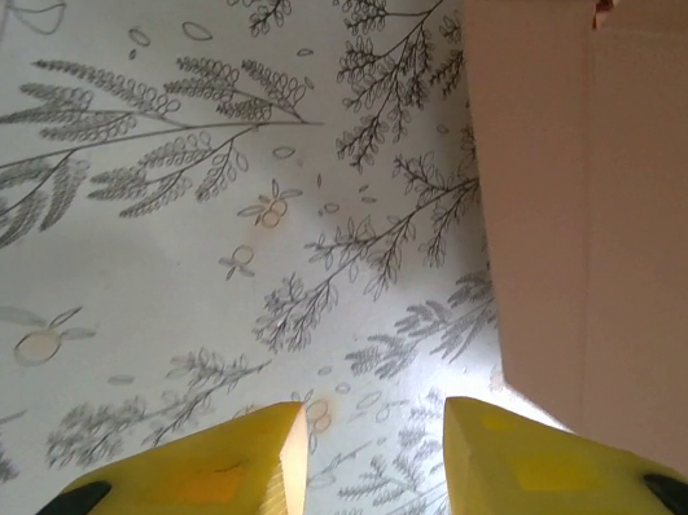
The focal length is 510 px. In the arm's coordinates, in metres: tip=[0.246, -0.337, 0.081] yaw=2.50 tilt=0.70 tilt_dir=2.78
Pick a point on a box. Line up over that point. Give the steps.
Box: pixel (623, 52)
Where the gripper would land: (231, 315)
Offset right in the image ~ 0.057 m
Offset up in the image ~ 0.066 m
Image right, in the arm's axes = (cos(yaw), sin(yaw)) = (cos(2.50), sin(2.50)) = (-0.801, 0.598)
Image up, in the arm's axes = (-sin(yaw), cos(yaw)) = (-0.598, -0.801)
Move = offset right * image right + offset up * image up = 0.057 * (-0.801, 0.598) + 0.066 * (-0.598, -0.801) = (-0.085, -0.019) m
Target = tip + move = (0.246, -0.337) + (-0.085, -0.019) = (0.161, -0.356) m
Length of the move = sqrt((-0.085)**2 + (-0.019)**2) = 0.087 m
Lined up before moving (within 0.02 m)? 0.087 >= 0.02, so no
